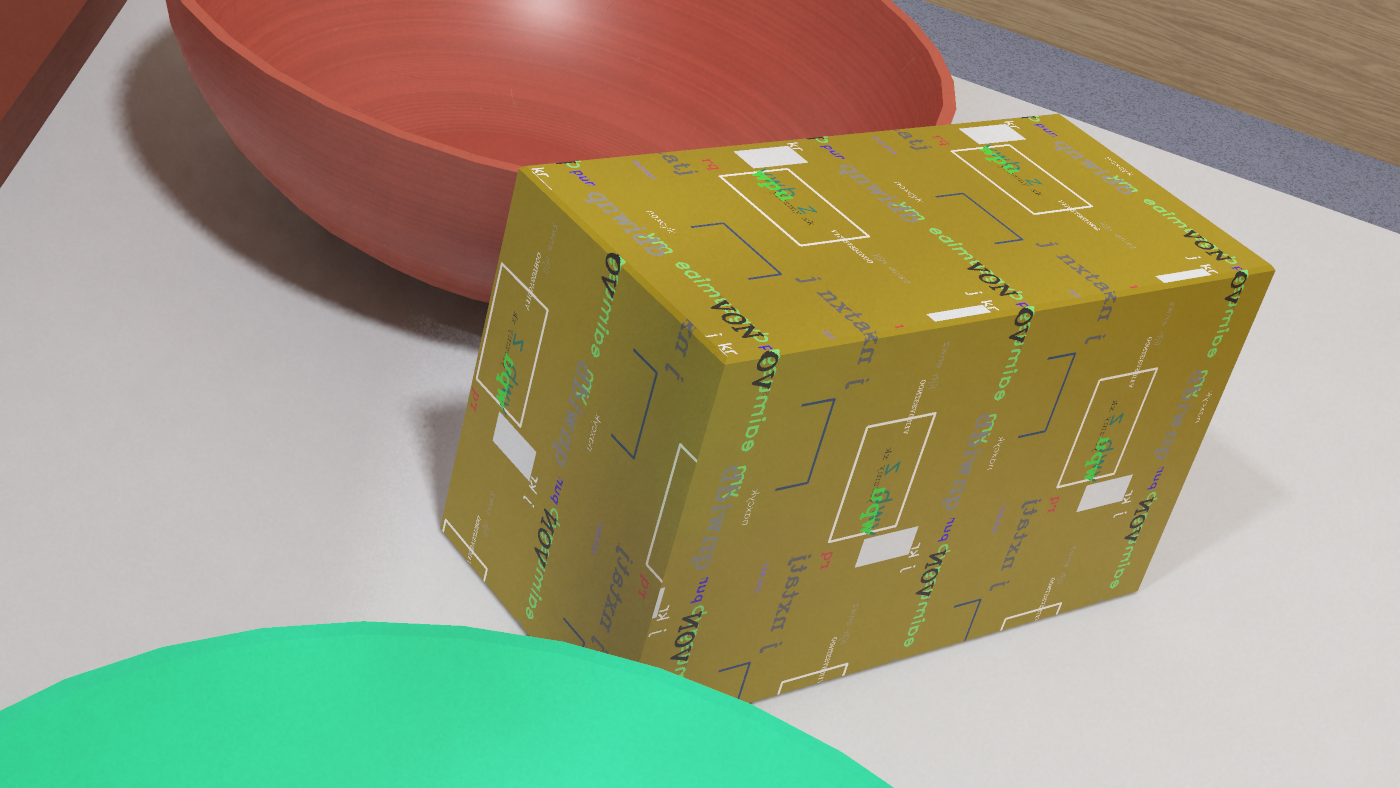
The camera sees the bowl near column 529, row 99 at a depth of 22in.
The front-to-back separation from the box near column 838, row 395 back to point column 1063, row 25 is 98in.
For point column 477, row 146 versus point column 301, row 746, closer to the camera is point column 301, row 746.
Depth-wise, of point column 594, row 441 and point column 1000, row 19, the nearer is point column 594, row 441.
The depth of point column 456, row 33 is 22in.
